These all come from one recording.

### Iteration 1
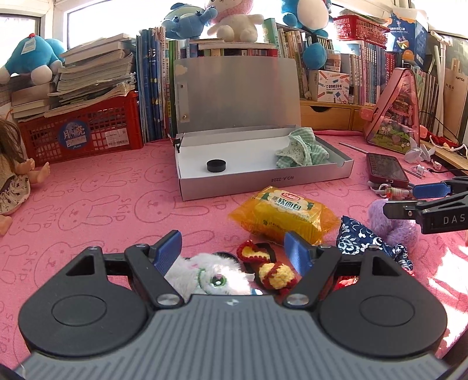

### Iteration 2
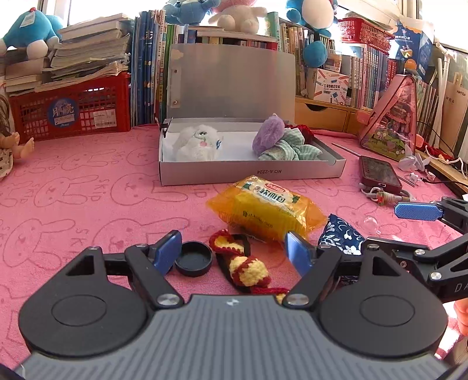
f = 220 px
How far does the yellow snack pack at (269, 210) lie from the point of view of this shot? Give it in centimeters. 18.9
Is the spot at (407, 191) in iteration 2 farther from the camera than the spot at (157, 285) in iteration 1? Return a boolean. True
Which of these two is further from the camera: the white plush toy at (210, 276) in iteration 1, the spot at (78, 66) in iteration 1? spot at (78, 66) in iteration 1
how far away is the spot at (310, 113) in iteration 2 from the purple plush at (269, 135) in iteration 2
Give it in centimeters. 30.3
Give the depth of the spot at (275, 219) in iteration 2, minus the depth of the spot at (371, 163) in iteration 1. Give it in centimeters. -18.7
